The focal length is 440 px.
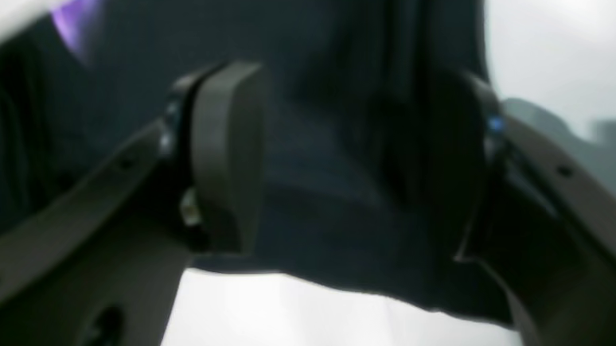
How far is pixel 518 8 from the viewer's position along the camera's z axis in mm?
164

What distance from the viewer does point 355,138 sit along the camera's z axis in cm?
17.8

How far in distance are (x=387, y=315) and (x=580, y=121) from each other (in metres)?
0.135

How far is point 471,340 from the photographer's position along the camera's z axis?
0.692ft

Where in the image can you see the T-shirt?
(326,48)

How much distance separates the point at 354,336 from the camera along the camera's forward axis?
0.250m

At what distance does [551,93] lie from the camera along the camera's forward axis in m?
0.168

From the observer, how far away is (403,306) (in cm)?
22.6

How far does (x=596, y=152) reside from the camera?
0.542 ft

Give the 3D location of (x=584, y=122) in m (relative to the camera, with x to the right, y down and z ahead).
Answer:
(0.110, -0.020, 0.164)

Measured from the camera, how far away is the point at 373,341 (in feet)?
0.801

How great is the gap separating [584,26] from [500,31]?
1.20 inches

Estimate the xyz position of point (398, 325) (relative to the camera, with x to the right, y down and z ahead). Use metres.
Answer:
(0.048, 0.080, 0.233)
